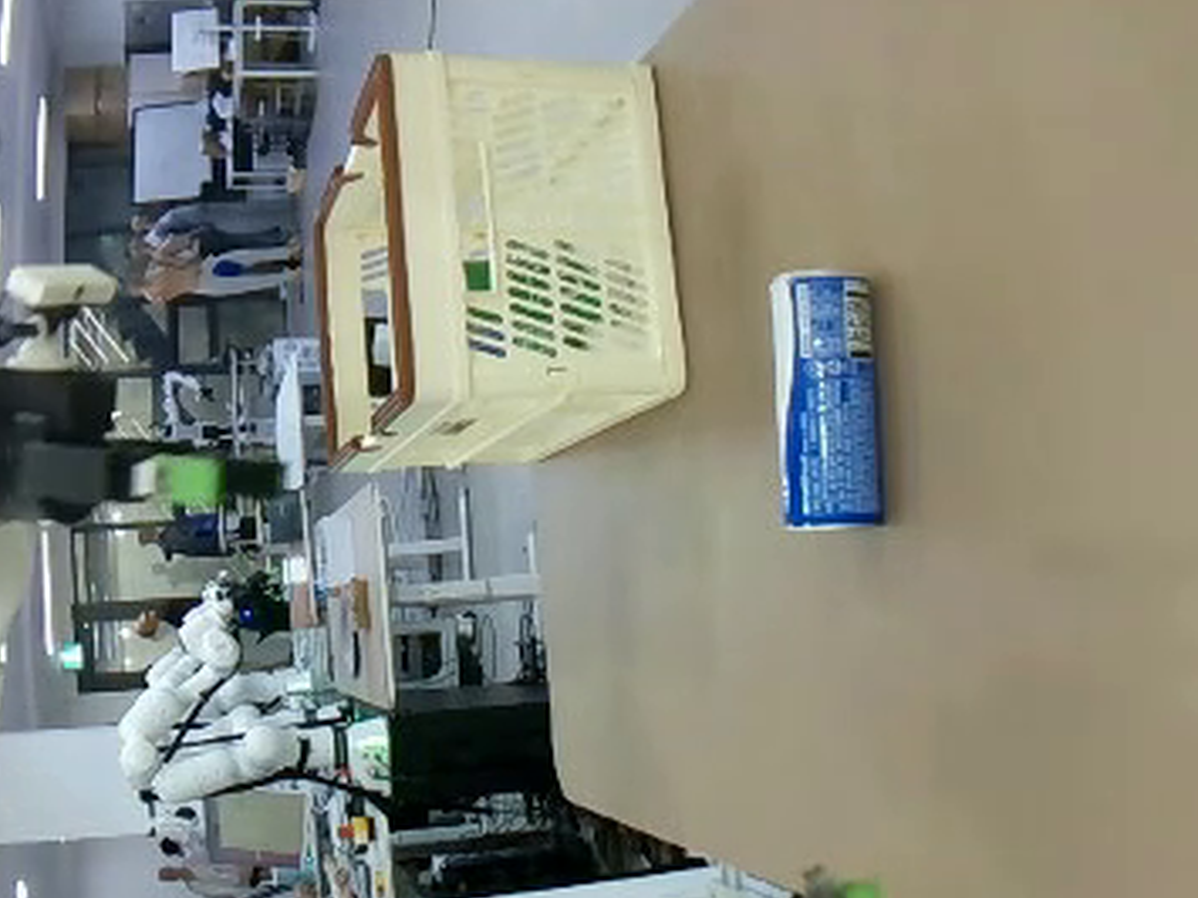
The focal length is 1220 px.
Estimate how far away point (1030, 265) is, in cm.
48.2
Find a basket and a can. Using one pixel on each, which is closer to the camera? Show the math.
Basket: pixel (491, 227), depth ≈ 79.3 cm
Can: pixel (821, 305), depth ≈ 59.1 cm
Depths: 59.1 < 79.3
Closer to the camera: can
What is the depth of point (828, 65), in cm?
61.8
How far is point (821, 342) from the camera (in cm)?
59.2
